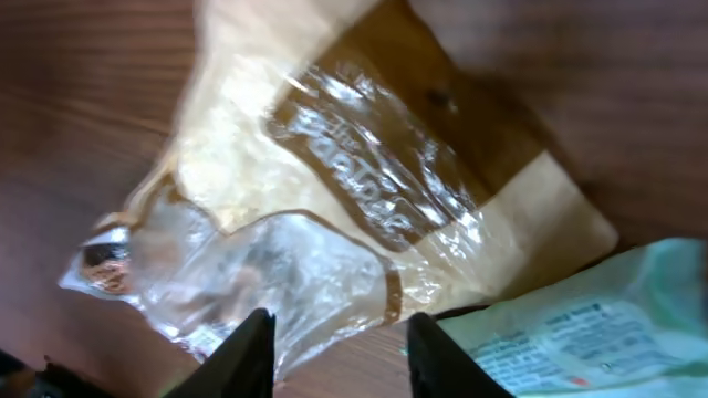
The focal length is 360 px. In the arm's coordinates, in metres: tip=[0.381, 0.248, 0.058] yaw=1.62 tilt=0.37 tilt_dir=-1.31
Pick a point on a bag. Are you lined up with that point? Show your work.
Bag: at (352, 202)
Spot straight below the gripper: (395, 237)
Gap right in the image ≈ -0.015 m
Gap up in the image ≈ 0.012 m
Image right, in the arm's axes = (cos(yaw), sin(yaw)) = (cos(1.62), sin(1.62)) = (-0.049, 0.999)
Image up, in the arm's axes = (-sin(yaw), cos(yaw)) = (-0.999, -0.049)
Move = gap right · image right + gap up · image up = -0.015 · (-0.049, 0.999) + 0.012 · (-0.999, -0.049) = (-0.011, -0.016) m
New position = tip + move = (0.381, 0.248) + (-0.011, -0.016) = (0.370, 0.232) m
Length of the move = √((-0.011)² + (-0.016)²) = 0.019 m
Lined up (within 0.02 m)? 0.019 < 0.02, so yes
